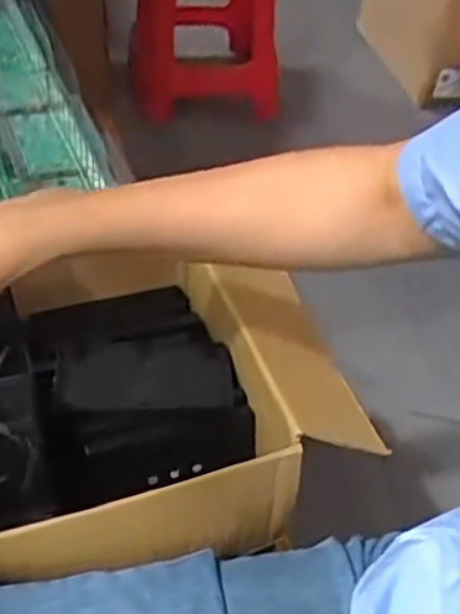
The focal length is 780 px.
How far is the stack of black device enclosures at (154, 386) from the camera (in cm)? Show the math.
Edges: (43, 441), (246, 395)
True size: about 17.0 cm
Size in pixels = sqrt((246 - 43)^2 + (441 - 395)^2) = 208 px
Depth = focal length * true size / size in pixels = 780 * 17.0 / 208 = 63.8 cm
